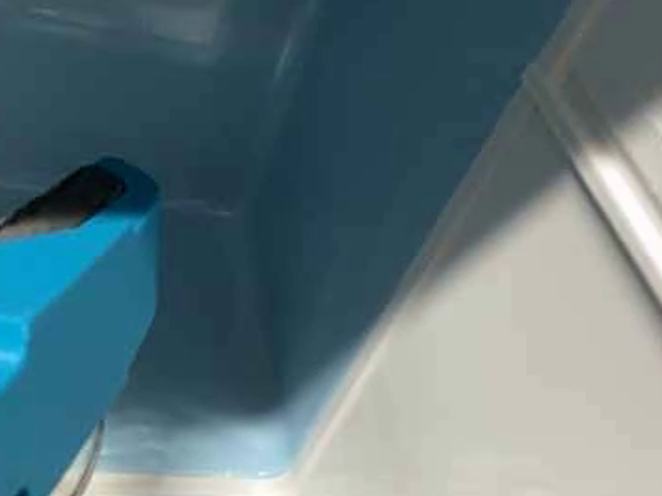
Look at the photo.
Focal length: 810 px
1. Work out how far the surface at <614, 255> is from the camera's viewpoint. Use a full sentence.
The range from the camera to the surface at <614, 255> is 0.136m.
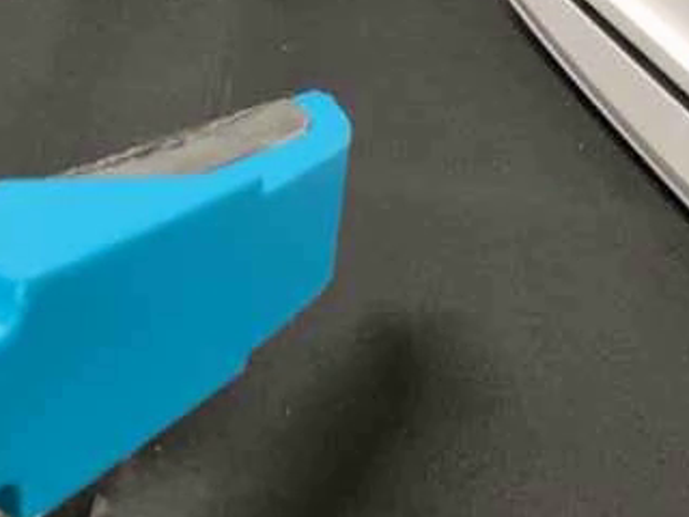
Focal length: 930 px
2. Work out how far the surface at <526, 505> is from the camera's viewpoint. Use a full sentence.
The range from the camera to the surface at <526, 505> is 0.194m.
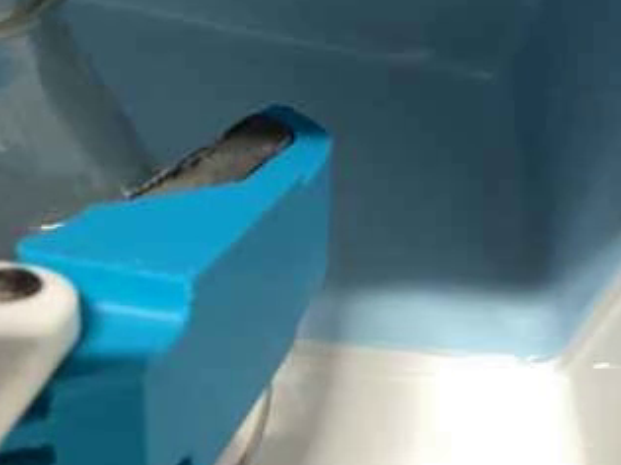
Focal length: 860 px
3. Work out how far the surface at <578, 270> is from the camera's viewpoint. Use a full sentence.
The range from the camera to the surface at <578, 270> is 0.237m.
